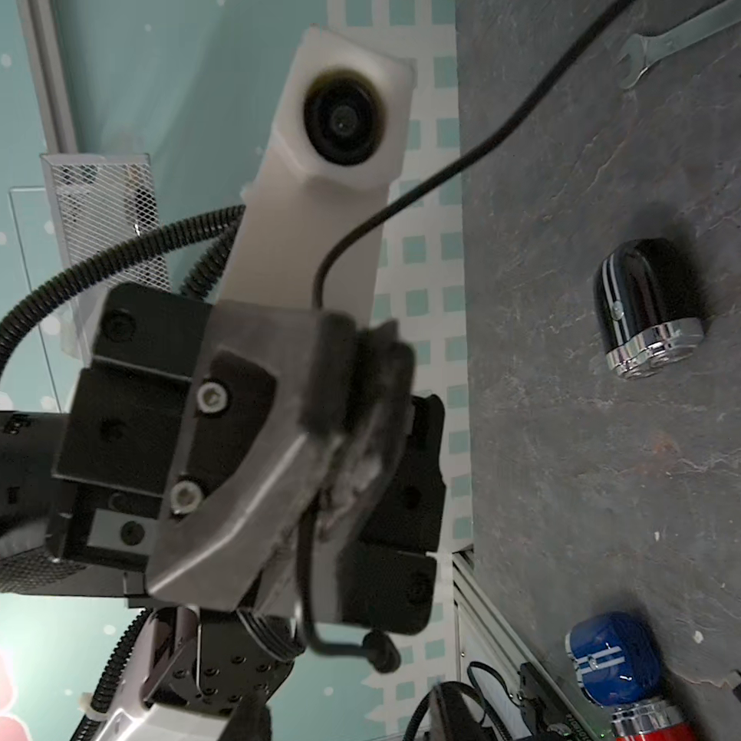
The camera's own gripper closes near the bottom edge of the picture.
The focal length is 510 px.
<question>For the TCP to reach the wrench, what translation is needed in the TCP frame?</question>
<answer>Right 16.9 centimetres / up 14.4 centimetres / forward 29.4 centimetres</answer>
